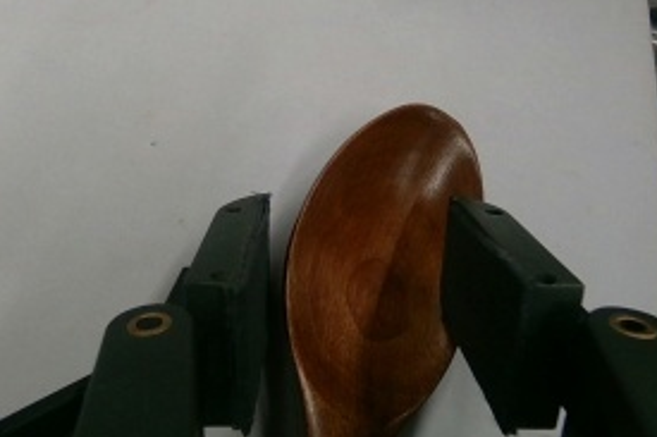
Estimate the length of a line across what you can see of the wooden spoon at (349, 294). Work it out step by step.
Actual span ~ 2.8 cm
Edge pixels: (287, 283), (438, 311)
Span in the image = sqrt((438 - 287)**2 + (311 - 283)**2) = 154 px
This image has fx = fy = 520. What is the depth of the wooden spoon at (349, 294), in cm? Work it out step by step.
Distance from the camera = focal length * actual span / span in the image = 520 * 2.8 / 154 = 9.5 cm
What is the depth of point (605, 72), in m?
0.157
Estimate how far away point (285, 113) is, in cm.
13.4
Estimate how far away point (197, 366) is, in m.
0.059
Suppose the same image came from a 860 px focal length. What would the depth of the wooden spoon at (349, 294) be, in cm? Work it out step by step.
Distance from the camera = focal length * actual span / span in the image = 860 * 2.8 / 154 = 15.6 cm
